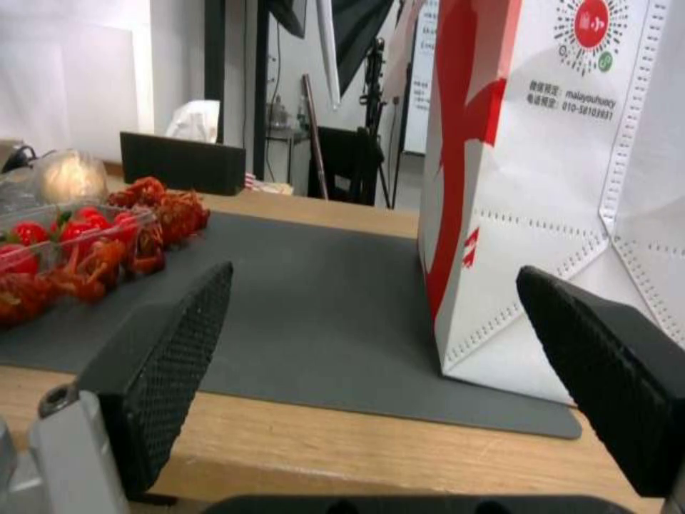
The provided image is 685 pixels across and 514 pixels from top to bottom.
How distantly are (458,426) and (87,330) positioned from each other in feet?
0.892

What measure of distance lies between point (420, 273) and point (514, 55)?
25.8 cm

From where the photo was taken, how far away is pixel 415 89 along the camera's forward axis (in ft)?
8.137

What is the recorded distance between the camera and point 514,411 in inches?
8.83

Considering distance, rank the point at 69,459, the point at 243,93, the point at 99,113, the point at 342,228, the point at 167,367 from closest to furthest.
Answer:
1. the point at 69,459
2. the point at 167,367
3. the point at 342,228
4. the point at 99,113
5. the point at 243,93

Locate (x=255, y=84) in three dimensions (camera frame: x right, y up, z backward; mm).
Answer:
(-333, 497, -1315)

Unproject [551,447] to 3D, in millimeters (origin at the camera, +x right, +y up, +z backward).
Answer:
(121, -81, -201)

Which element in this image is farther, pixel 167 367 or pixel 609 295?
pixel 609 295

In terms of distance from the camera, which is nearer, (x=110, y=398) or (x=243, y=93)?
(x=110, y=398)

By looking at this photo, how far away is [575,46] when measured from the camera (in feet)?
0.657

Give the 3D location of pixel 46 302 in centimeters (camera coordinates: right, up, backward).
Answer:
(-23.3, -2.5, -27.1)

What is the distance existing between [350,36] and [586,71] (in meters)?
1.191

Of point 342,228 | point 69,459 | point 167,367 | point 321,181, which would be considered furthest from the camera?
point 321,181

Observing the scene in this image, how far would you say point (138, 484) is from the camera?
75 millimetres

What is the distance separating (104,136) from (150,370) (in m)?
0.886

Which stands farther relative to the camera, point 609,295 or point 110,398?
point 609,295

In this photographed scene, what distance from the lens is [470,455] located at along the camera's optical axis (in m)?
0.192

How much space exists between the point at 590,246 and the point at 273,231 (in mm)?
415

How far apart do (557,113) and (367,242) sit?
34.9 centimetres

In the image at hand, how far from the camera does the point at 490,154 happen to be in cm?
21.5

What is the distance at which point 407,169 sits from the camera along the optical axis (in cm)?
278.8

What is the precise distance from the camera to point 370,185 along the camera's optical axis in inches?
92.63

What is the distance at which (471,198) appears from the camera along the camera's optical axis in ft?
0.741
